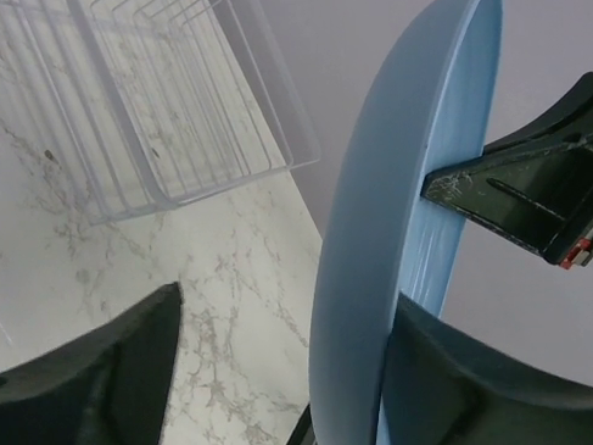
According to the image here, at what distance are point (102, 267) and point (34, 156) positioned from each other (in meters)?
0.108

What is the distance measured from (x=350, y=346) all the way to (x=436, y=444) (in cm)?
3.9

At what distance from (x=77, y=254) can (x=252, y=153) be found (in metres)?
0.346

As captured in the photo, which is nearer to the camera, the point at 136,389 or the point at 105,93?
the point at 136,389

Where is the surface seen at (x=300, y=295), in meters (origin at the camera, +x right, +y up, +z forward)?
(0.004, -0.103, 0.675)

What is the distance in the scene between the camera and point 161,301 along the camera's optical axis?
12.4cm

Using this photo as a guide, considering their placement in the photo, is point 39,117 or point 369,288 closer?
point 369,288

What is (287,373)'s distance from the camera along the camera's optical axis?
588mm

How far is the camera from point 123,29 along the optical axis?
53.4 centimetres

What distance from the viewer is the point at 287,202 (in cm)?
73.2

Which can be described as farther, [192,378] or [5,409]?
[192,378]

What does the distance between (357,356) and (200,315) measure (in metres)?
0.392

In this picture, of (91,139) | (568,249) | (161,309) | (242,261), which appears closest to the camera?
(161,309)

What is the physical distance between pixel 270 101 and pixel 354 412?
2.394ft

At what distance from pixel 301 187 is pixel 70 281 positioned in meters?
0.467

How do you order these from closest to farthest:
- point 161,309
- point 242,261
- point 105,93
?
point 161,309
point 105,93
point 242,261

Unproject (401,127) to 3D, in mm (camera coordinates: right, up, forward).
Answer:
(26, 23, 119)

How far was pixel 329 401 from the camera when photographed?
0.131 meters

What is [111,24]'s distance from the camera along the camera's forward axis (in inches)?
20.47

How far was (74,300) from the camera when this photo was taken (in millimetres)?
375

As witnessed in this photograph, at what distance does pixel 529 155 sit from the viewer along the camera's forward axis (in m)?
0.257

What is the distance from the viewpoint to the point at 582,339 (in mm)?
738

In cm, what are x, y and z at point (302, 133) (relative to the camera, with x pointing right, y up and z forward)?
(0.9, 15.1, 81.9)
